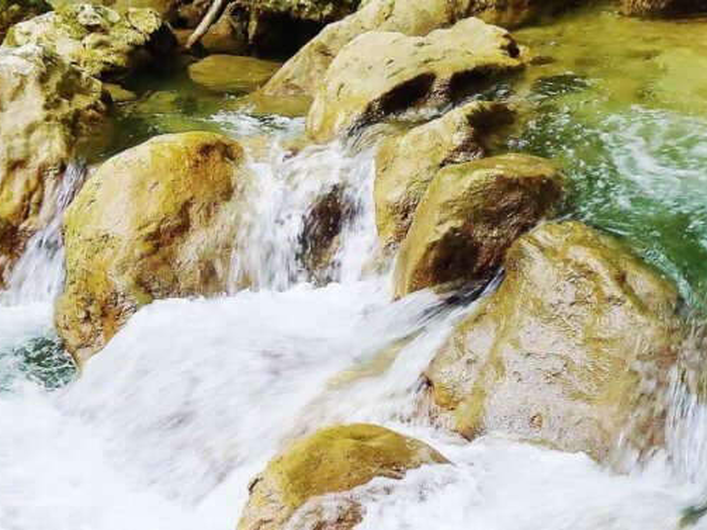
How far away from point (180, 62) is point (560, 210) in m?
6.47

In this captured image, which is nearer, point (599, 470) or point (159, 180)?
point (599, 470)

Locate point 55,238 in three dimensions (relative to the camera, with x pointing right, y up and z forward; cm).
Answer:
(-201, 18, 642)

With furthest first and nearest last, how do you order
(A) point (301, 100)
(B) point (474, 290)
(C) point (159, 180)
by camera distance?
(A) point (301, 100) > (C) point (159, 180) > (B) point (474, 290)

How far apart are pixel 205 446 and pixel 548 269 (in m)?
1.81

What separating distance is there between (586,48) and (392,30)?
6.17 feet

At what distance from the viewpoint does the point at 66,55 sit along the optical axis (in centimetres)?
936

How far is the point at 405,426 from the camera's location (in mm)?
4229

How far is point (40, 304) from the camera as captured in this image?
6314 millimetres

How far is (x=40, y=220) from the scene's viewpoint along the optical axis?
21.4ft

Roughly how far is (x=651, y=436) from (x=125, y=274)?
3.21 m

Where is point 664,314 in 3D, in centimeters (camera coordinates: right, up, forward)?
(133, -21, 406)

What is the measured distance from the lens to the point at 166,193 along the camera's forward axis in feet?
19.1

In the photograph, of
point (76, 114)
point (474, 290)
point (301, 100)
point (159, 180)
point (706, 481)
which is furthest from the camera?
point (301, 100)

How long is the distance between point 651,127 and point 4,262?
4425mm

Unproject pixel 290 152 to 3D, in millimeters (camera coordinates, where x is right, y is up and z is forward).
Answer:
(-439, 782, 6609)

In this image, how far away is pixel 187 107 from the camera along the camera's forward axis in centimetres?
868

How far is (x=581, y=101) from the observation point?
22.4ft

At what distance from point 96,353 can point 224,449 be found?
4.61 ft

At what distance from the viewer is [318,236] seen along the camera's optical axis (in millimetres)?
5916

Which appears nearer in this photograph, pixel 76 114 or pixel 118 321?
pixel 118 321

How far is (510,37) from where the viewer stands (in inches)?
333

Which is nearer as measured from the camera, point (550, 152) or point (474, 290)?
point (474, 290)
